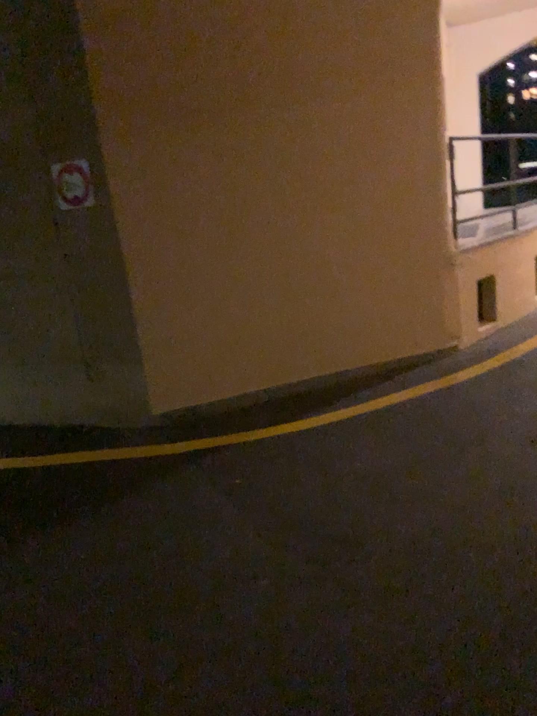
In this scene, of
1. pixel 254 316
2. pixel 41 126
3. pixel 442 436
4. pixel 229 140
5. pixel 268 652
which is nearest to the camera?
pixel 268 652

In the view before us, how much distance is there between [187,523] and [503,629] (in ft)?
5.00

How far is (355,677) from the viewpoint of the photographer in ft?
6.17

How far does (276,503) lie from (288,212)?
231 cm

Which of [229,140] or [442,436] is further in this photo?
[229,140]

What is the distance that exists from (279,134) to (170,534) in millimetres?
2911

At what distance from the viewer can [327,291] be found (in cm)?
470

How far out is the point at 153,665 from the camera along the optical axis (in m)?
2.05

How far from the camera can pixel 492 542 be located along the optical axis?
243 centimetres

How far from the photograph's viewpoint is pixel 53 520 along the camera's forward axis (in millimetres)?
3145

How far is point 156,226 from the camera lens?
4.05m

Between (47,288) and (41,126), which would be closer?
(41,126)

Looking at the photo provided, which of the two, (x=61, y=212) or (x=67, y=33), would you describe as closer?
(x=67, y=33)

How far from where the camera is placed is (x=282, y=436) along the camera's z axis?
3.81 metres

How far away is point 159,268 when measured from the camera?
411 centimetres

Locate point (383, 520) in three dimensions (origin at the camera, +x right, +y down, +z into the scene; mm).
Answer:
(532, 780, 2713)

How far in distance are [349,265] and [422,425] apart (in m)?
1.60

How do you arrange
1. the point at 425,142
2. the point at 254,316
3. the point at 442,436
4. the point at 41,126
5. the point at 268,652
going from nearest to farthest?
the point at 268,652
the point at 442,436
the point at 41,126
the point at 254,316
the point at 425,142

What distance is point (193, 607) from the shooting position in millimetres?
2307

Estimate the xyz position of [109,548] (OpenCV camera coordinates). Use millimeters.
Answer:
(-748, 937, 2797)

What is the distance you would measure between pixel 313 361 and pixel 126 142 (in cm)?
213

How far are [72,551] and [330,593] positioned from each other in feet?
4.24

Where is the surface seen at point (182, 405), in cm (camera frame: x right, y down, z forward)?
(-63, 41, 436)
